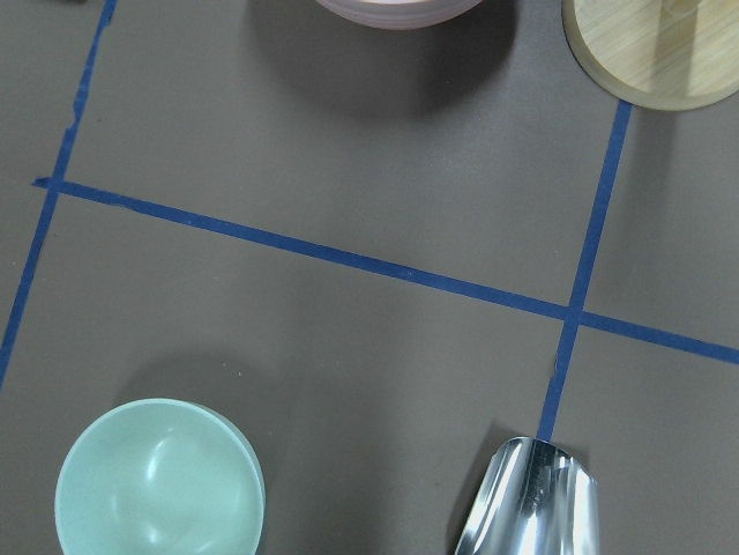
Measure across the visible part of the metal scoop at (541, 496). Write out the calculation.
True span ≈ 8.1 cm
Edges: (476, 496), (597, 496)
Apparent span = 597 − 476 = 121 px
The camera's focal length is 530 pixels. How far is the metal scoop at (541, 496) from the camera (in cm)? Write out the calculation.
Depth = focal length × true span / apparent span = 530 × 8.1 / 121 = 35.5 cm
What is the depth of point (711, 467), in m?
0.36
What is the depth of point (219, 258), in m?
0.40
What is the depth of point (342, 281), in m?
0.39
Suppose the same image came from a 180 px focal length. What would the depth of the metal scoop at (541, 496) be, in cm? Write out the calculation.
Depth = focal length × true span / apparent span = 180 × 8.1 / 121 = 12.0 cm
